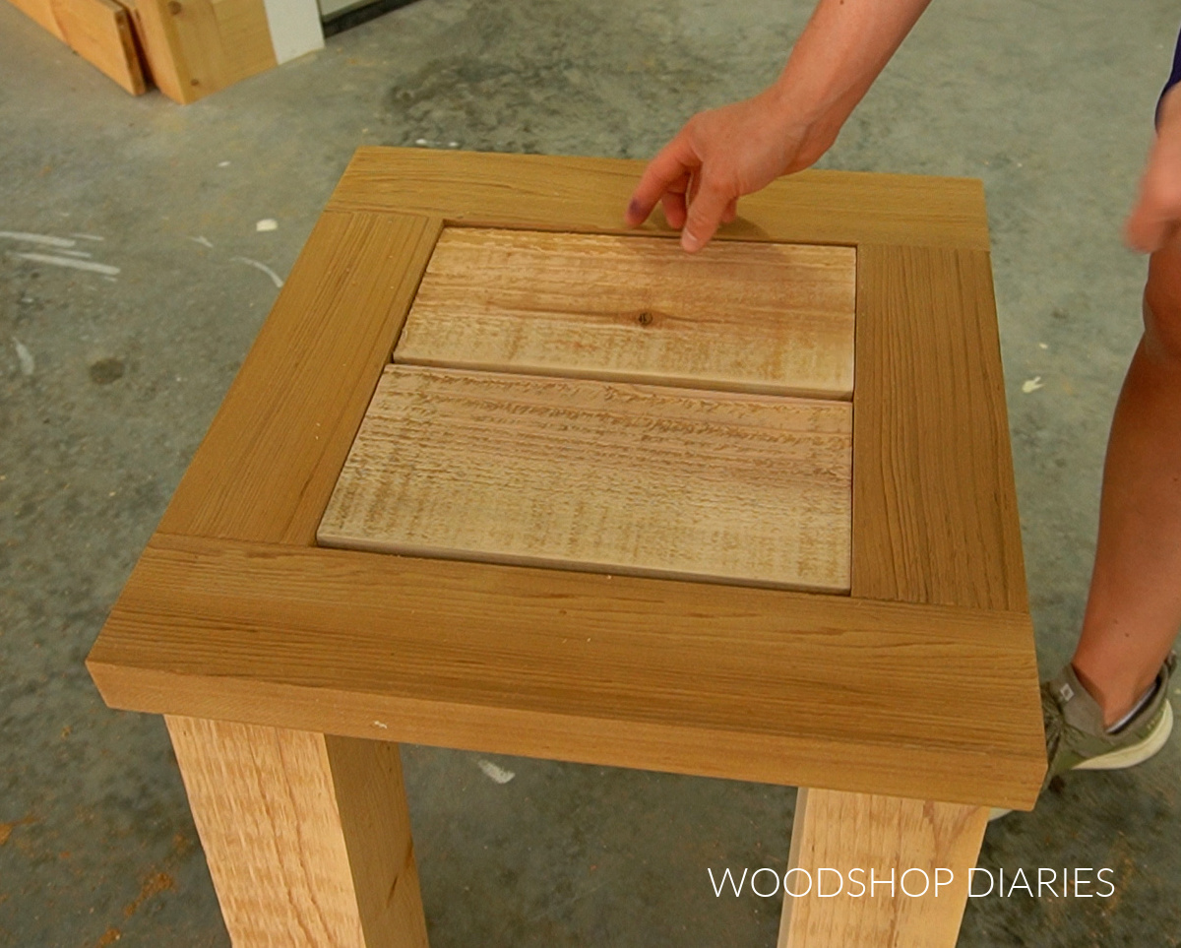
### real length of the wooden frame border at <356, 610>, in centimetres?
Looks like 49.0 cm.

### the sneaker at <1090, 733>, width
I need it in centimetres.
Somewhere near 8.9 cm.

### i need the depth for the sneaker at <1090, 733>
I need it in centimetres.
150.7 cm from the camera.

